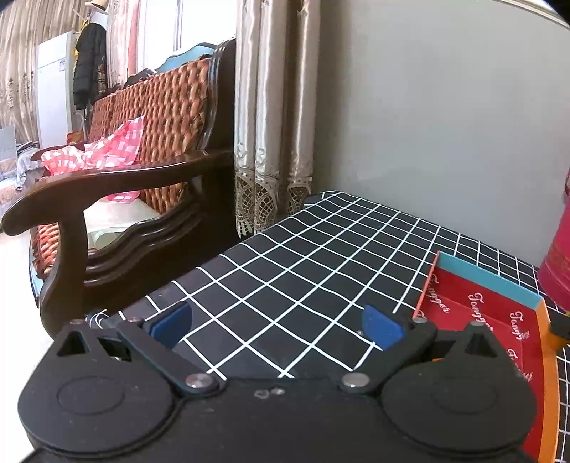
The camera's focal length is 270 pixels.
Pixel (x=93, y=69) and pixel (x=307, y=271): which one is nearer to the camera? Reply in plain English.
Pixel (x=307, y=271), by the look of it.
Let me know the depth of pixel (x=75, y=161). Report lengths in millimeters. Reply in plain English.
864 mm from the camera.
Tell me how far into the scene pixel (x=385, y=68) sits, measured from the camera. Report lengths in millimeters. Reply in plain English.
I'd estimate 464 mm.
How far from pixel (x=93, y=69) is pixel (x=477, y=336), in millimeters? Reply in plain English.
I'd say 2277 mm.
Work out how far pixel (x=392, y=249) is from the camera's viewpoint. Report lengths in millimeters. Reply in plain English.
403 mm or so.
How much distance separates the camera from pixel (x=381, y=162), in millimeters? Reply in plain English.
Roughly 561 mm from the viewpoint.
